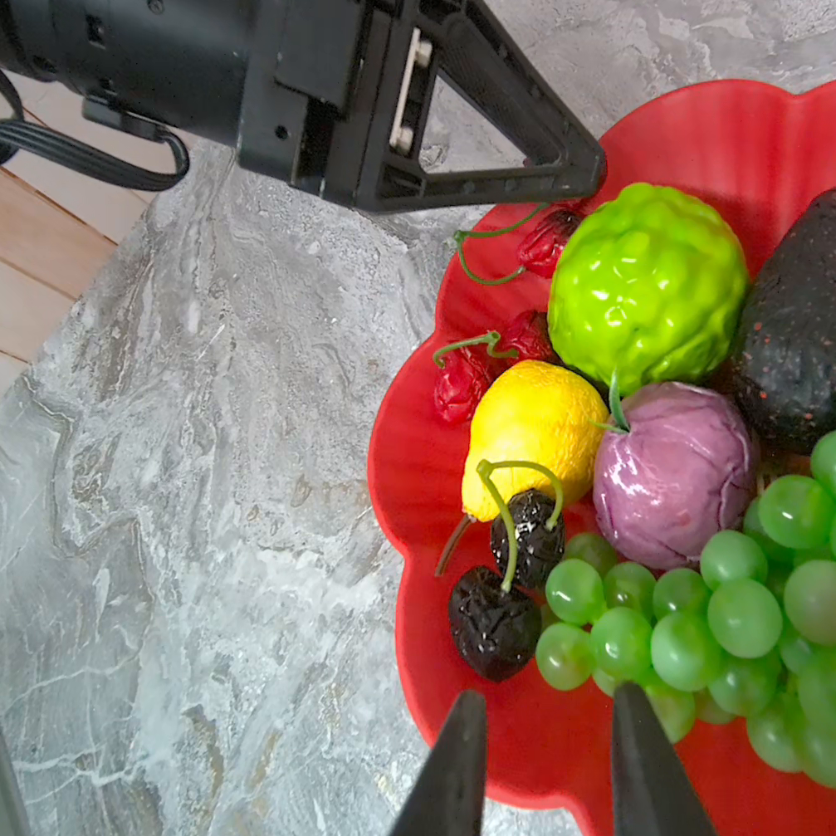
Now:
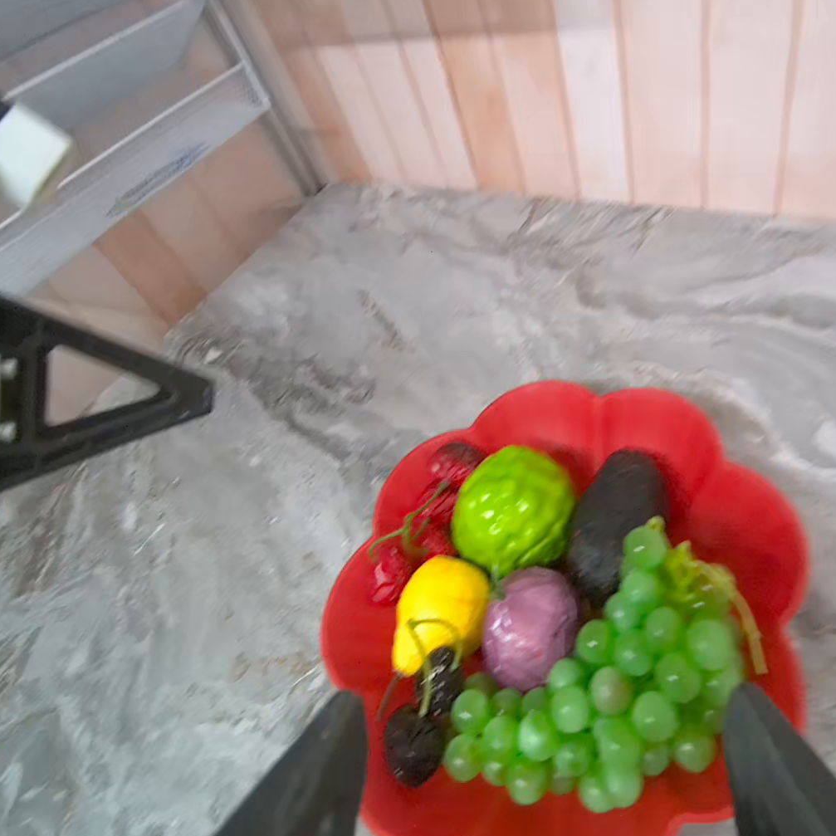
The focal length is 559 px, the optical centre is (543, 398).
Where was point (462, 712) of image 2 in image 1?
[559, 591]
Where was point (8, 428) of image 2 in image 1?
moved
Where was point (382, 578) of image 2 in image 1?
[452, 390]
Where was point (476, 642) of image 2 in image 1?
[583, 488]
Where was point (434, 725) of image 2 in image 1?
[523, 606]
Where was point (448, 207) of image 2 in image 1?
out of view
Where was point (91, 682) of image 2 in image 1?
[163, 494]
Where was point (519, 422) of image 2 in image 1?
[650, 153]
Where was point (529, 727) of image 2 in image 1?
[667, 636]
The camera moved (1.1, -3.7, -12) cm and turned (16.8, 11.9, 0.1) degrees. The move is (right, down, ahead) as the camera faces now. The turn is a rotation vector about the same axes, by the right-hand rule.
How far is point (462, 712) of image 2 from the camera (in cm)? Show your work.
In image 1: (559, 591)
Lens distortion: small, but non-square pixels can throw off triangulation
Estimated depth ≈ 26.6 cm
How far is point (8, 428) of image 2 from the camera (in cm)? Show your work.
In image 1: it moved, so can't triangulate
Estimated depth ≈ 19.9 cm
